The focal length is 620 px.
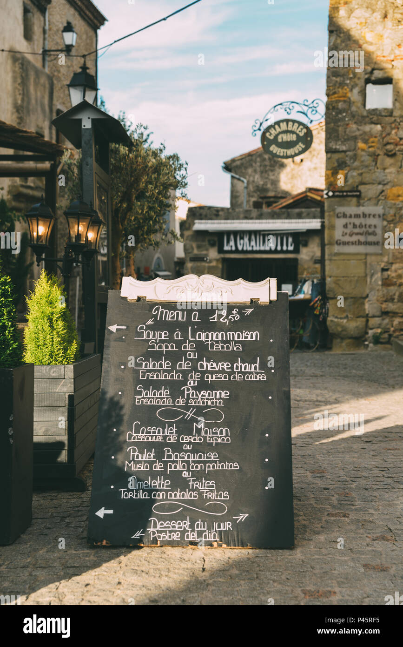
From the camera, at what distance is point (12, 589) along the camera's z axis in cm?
296

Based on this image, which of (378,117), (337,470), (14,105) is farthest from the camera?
(14,105)

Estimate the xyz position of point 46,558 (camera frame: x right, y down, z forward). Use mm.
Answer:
(-830, 1255, 3330)

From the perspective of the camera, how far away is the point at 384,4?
13.6 metres

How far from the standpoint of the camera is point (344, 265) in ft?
45.7

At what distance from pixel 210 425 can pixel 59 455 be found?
1.33m

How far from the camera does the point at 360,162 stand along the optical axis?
13914 mm

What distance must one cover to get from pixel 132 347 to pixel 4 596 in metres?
1.51

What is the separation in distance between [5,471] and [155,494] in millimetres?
845

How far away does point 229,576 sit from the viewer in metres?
3.14

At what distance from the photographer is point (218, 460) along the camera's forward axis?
11.7 feet

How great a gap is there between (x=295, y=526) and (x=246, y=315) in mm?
1340

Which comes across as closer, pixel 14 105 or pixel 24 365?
pixel 24 365

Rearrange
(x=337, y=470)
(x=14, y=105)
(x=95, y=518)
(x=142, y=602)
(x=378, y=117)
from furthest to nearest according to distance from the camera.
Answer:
(x=14, y=105) → (x=378, y=117) → (x=337, y=470) → (x=95, y=518) → (x=142, y=602)

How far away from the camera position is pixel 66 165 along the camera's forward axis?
18.2 meters

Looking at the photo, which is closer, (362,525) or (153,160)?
(362,525)

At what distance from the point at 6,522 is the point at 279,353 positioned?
1.83 m

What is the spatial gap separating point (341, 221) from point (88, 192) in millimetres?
8880

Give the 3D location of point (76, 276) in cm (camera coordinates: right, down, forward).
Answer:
(-429, -162, 2138)

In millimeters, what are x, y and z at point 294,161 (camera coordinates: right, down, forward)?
(3804, -6595, 25375)

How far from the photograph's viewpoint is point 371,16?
537 inches

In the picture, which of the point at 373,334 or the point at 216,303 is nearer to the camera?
the point at 216,303

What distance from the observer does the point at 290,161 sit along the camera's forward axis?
83.7ft
